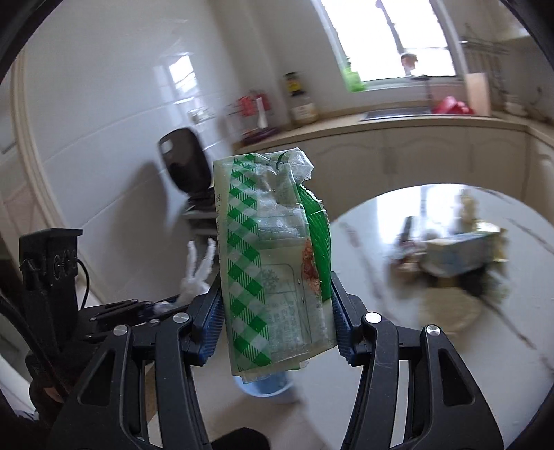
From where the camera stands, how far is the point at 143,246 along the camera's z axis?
755mm

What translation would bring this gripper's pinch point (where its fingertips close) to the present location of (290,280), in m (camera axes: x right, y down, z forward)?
(0.006, -0.012, -0.040)

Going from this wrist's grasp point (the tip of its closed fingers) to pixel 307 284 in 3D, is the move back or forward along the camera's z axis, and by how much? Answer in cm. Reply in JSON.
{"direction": "back", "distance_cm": 4.0}

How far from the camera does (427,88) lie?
2.848ft

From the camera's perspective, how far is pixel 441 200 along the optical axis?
33.8 centimetres

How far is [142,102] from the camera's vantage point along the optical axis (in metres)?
0.710

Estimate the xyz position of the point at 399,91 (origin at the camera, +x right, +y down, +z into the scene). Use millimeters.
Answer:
(813, -856, 1012)

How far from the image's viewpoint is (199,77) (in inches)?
37.75

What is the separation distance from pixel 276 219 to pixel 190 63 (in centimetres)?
129.3

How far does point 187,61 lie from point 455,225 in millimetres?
1355

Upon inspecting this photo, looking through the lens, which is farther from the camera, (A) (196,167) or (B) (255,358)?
(A) (196,167)

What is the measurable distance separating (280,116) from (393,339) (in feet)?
4.814

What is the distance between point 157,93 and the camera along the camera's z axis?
30.11 inches

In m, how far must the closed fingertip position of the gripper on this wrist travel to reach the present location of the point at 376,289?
0.183

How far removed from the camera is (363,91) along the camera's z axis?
1.128 metres

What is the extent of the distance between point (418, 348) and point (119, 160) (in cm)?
94.4

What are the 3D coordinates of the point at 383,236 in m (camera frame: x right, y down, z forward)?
(0.184, 0.023, 0.324)

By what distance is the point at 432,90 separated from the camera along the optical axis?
0.868 meters

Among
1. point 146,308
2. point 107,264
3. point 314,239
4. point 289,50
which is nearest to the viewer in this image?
point 314,239

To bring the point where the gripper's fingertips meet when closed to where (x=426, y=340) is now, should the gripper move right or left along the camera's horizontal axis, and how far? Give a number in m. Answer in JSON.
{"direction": "right", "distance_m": 0.054}

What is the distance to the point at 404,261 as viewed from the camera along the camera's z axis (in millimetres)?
256

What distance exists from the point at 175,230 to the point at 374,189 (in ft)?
3.140

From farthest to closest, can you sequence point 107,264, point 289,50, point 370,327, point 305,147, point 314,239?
point 289,50
point 305,147
point 107,264
point 314,239
point 370,327

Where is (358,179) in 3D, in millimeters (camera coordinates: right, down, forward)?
(412, -213, 971)

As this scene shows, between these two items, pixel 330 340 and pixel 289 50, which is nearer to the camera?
pixel 330 340

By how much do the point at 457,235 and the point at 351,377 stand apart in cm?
27.4

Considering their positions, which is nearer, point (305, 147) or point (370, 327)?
point (370, 327)
